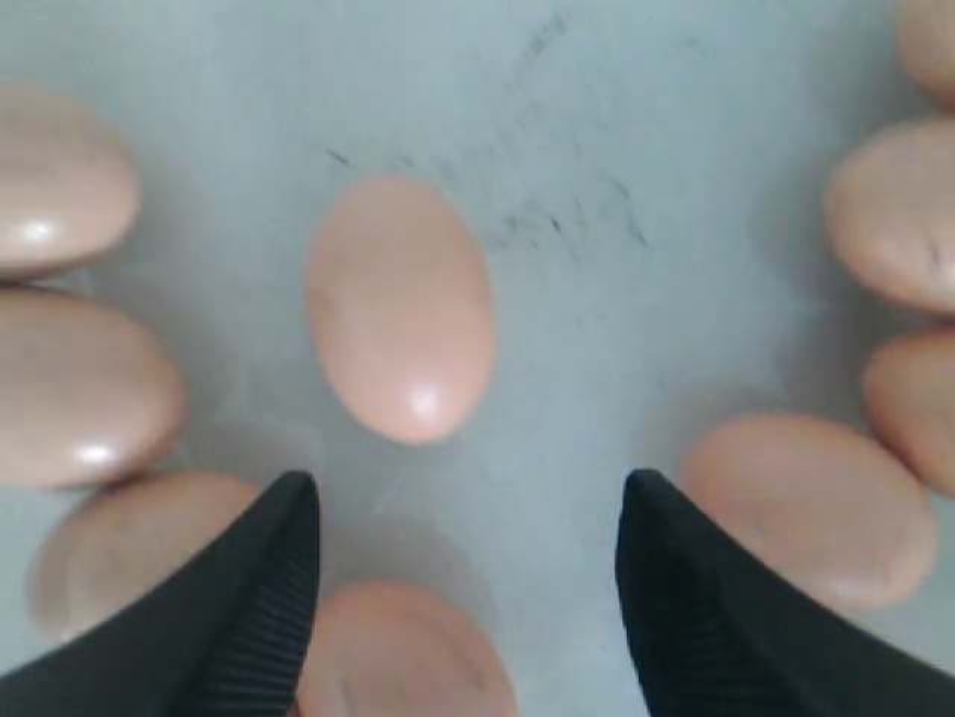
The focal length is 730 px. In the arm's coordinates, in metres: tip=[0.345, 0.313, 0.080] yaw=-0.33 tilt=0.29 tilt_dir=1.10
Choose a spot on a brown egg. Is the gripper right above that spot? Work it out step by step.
Brown egg: at (91, 389)
Spot straight below the gripper: (455, 418)
Error right in the image ≈ -0.079 m
Error up in the image ≈ 0.014 m
Image right, in the arm's axes = (cos(yaw), sin(yaw)) = (cos(-0.33), sin(-0.33)) = (0.946, -0.324)
Image up, in the arm's axes = (-sin(yaw), cos(yaw)) = (0.324, 0.946)
Move = error right * image right + error up * image up = -0.079 * (0.946, -0.324) + 0.014 * (0.324, 0.946) = (-0.070, 0.039) m
Target = tip + move = (0.345, 0.313) + (-0.070, 0.039) = (0.275, 0.352) m
Distance to move = sqrt((-0.070)^2 + 0.039^2) = 0.080 m
Lined up (within 0.02 m)? 0.080 >= 0.02, so no
